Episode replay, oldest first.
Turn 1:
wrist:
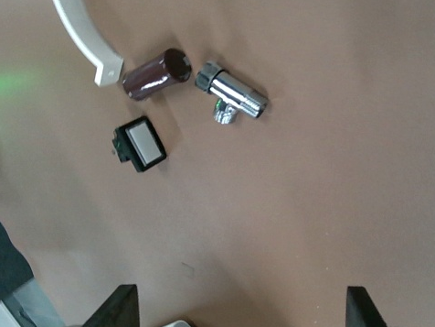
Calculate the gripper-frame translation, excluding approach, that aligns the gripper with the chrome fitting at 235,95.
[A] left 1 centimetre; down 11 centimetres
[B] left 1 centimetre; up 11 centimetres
B
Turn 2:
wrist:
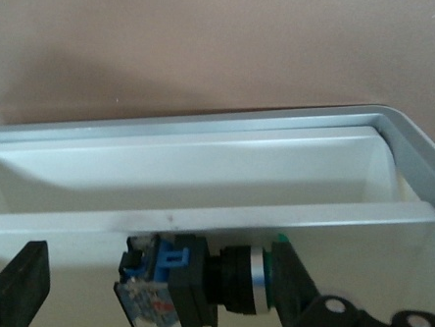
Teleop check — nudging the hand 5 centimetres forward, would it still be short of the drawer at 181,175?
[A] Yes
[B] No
A
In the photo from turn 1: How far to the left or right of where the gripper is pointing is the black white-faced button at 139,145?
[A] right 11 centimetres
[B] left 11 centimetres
B
